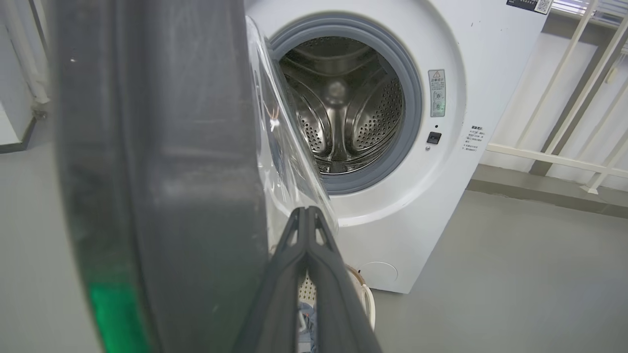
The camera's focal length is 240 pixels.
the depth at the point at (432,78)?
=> 395 millimetres.
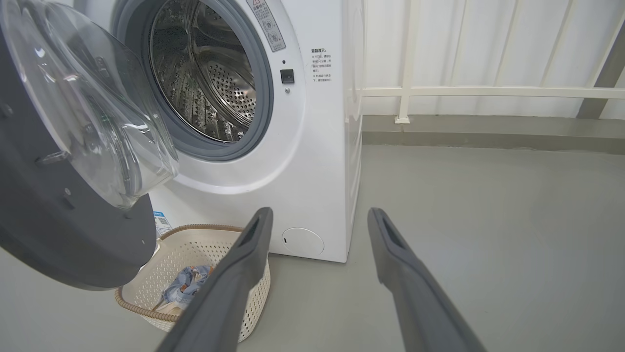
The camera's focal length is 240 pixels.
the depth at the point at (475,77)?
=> 1000 millimetres.
